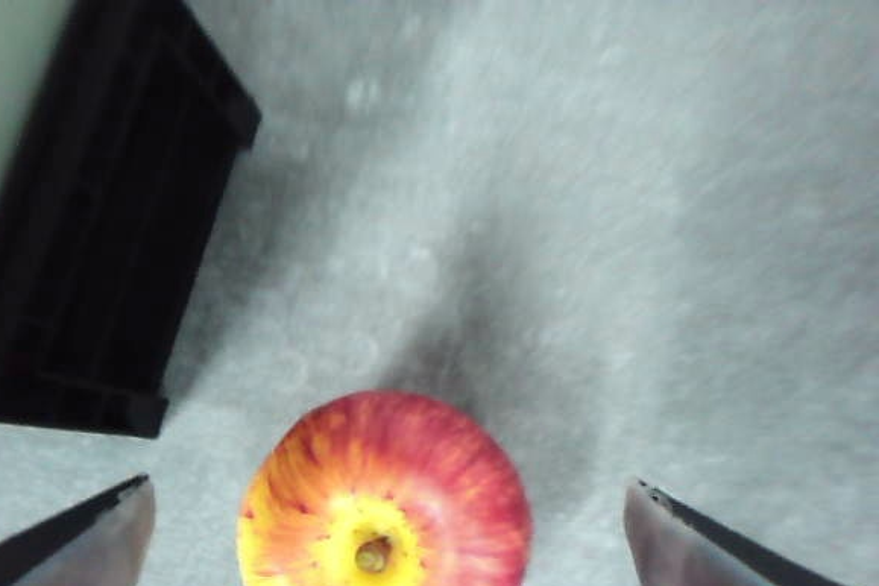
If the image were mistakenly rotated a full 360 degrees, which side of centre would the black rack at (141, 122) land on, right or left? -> left
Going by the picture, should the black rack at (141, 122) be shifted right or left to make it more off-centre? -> left
